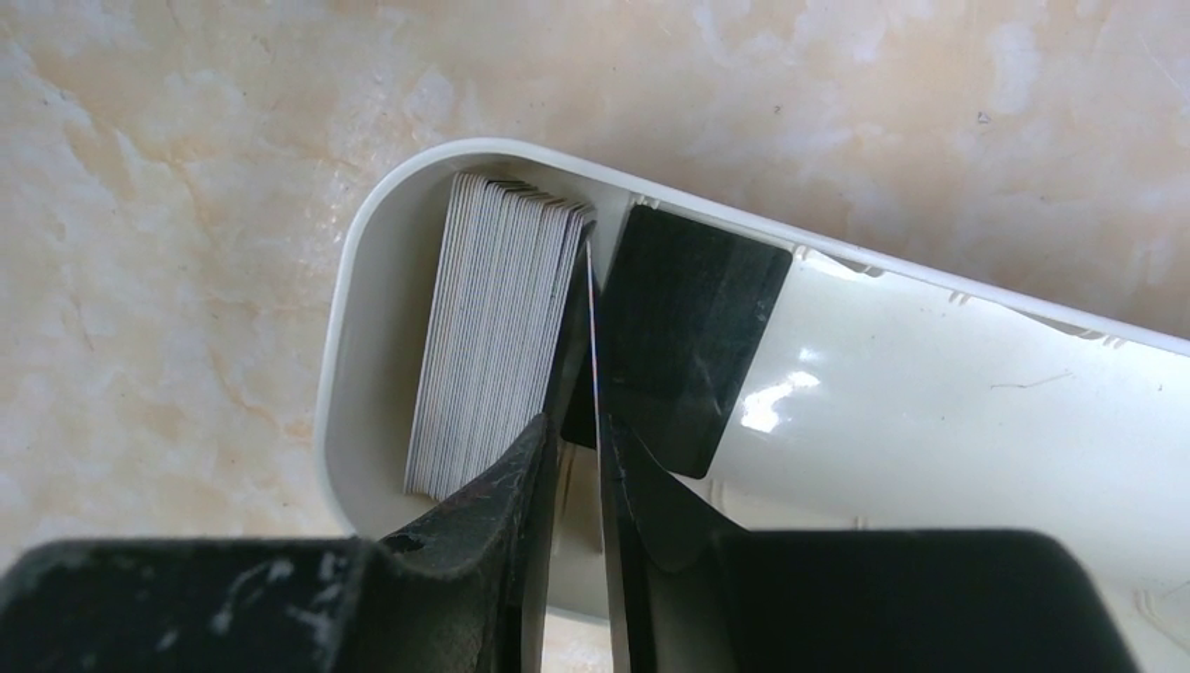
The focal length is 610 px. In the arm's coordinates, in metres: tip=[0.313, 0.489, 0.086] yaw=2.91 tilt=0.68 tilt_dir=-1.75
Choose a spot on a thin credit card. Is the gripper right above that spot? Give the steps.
Thin credit card: pixel (590, 330)
Where the gripper would land: (589, 366)
Error right in the image: about 0.002 m
Error up in the image: about 0.019 m
Image right, in the arm's axes = (cos(yaw), sin(yaw)) = (cos(2.91), sin(2.91)) = (-0.973, 0.230)
Image up, in the arm's axes = (-sin(yaw), cos(yaw)) = (-0.230, -0.973)
Move = error right * image right + error up * image up = 0.002 * (-0.973, 0.230) + 0.019 * (-0.230, -0.973) = (-0.006, -0.018) m
Goal = tip + move = (0.313, 0.489) + (-0.006, -0.018) = (0.307, 0.471) m
Length of the move = sqrt((-0.006)^2 + (-0.018)^2) = 0.019 m
Lined up (within 0.02 m)? 0.019 < 0.02, so yes
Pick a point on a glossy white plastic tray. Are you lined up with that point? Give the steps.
Glossy white plastic tray: pixel (926, 393)
Where the gripper would land: (589, 366)
Error right in the image: about 0.117 m
Error up in the image: about -0.007 m
Image right, in the arm's axes = (cos(yaw), sin(yaw)) = (cos(2.91), sin(2.91)) = (-0.973, 0.230)
Image up, in the arm's axes = (-sin(yaw), cos(yaw)) = (-0.230, -0.973)
Move = error right * image right + error up * image up = 0.117 * (-0.973, 0.230) + (-0.007) * (-0.230, -0.973) = (-0.112, 0.034) m
Goal = tip + move = (0.313, 0.489) + (-0.112, 0.034) = (0.201, 0.523) m
Length of the move = sqrt((-0.112)^2 + 0.034^2) = 0.117 m
Lined up (within 0.02 m)? 0.117 >= 0.02, so no
